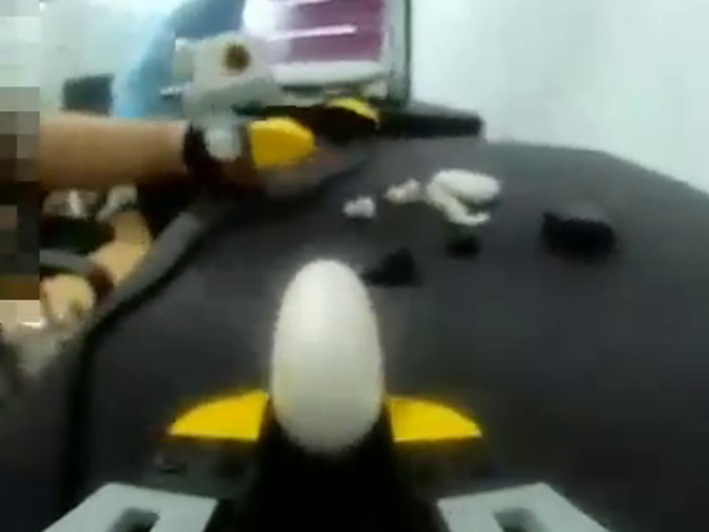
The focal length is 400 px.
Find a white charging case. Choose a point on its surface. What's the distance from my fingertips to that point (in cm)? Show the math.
Where the fingertips would meet: pixel (362, 377), depth ~ 12.8 cm
White charging case: pixel (329, 355), depth ~ 8.8 cm
Ahead = object depth - fingertip depth = 8.8 - 12.8 = -4.0 cm
Right of the fingertips ~ -1.1 cm
Down from the fingertips ~ -2.3 cm
Total distance = sqrt(ahead**2 + right**2 + down**2) = sqrt((-4.0)**2 + (-1.1)**2 + (-2.3)**2) = 4.7 cm
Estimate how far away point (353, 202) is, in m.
0.31
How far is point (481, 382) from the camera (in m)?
0.13
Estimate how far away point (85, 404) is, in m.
0.12
